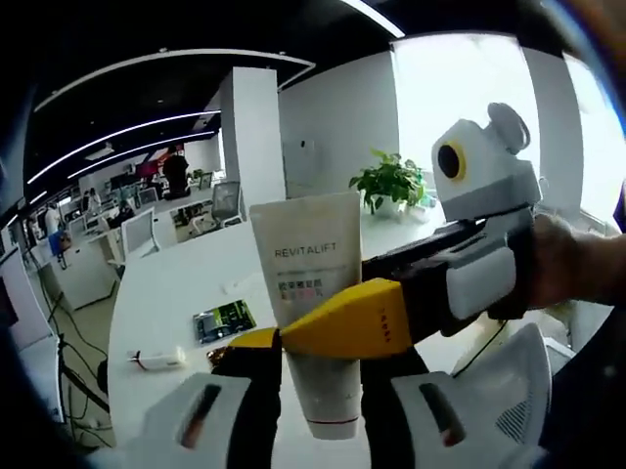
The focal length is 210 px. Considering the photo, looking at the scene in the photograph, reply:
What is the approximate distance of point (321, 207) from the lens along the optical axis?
0.097 m

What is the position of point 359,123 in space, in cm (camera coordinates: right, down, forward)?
(59.1, -154.4, 252.8)

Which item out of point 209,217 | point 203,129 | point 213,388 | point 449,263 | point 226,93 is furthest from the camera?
point 203,129

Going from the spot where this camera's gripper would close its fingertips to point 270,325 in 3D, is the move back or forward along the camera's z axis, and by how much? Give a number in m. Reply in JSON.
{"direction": "forward", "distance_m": 0.314}

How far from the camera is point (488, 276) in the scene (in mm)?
61

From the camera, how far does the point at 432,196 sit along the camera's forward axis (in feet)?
4.473

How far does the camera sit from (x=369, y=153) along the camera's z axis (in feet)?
8.486

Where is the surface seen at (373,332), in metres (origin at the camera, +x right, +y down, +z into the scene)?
(0.022, 0.038, 0.073)

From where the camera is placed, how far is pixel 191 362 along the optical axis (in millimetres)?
320

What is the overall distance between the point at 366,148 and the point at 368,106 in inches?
23.40

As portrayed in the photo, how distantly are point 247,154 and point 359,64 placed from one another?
2091mm

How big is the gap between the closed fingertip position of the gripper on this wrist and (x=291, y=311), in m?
0.028

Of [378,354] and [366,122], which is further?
[366,122]

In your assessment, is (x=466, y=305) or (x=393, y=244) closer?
(x=466, y=305)

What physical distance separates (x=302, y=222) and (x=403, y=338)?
0.228ft

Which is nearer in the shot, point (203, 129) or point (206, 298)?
point (206, 298)

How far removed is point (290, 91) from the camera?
10.520 feet

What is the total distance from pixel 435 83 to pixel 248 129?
8.300 feet

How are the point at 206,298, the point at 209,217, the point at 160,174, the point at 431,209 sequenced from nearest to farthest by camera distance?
the point at 206,298
the point at 431,209
the point at 209,217
the point at 160,174

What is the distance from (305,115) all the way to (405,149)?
1.882m

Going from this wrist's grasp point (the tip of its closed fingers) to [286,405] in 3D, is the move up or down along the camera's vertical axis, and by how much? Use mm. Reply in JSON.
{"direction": "down", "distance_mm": 234}

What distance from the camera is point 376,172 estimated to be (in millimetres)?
992

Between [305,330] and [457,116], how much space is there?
2.552m

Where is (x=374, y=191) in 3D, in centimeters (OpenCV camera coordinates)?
(29.2, -22.4, 101.2)

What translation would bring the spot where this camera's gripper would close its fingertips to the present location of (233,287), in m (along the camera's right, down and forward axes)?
(-0.253, 0.111, 0.456)

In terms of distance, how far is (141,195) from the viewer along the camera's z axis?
117.32 inches

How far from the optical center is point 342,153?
2.892 meters
